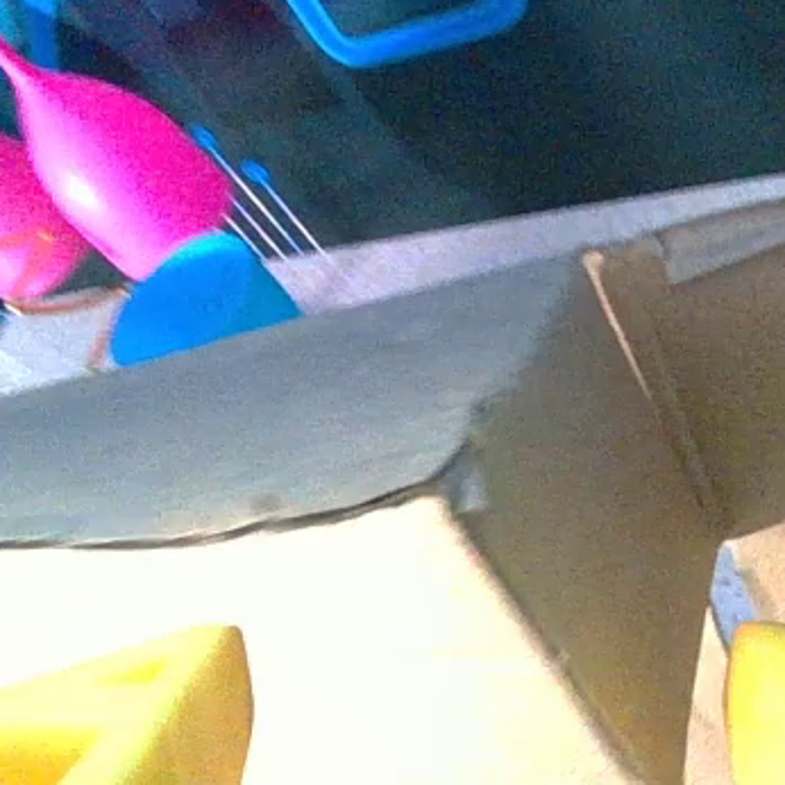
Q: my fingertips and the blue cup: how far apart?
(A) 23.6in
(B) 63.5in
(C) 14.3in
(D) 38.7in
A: C
